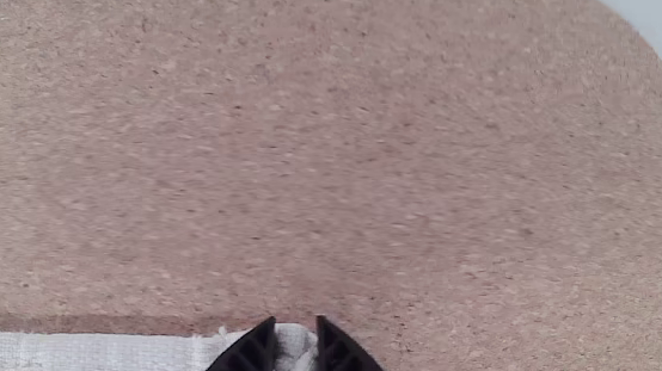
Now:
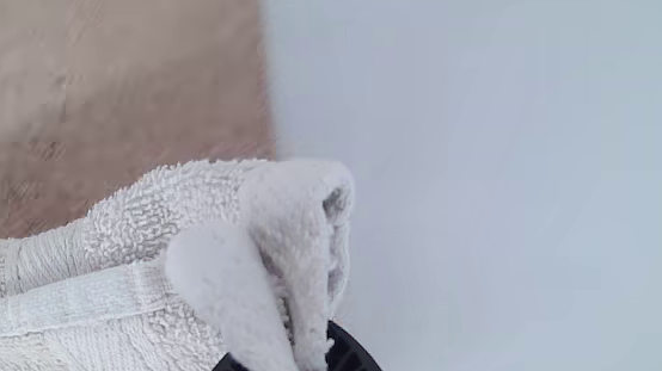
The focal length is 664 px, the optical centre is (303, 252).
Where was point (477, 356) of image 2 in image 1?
out of view
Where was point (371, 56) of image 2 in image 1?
out of view
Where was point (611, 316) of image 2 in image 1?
out of view
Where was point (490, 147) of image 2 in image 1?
out of view
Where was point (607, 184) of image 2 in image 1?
out of view
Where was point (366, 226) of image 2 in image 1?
out of view
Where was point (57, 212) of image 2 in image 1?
out of view
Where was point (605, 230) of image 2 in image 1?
out of view
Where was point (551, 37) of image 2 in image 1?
out of view
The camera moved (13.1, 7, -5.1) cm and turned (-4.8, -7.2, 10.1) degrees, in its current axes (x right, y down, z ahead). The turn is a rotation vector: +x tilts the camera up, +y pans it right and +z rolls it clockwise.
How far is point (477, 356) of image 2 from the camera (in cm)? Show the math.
Match in image 1: out of view, so can't triangulate
Estimated depth ≈ 16.6 cm
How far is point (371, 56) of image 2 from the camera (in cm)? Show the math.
Match in image 1: out of view, so can't triangulate
Estimated depth ≈ 16.2 cm
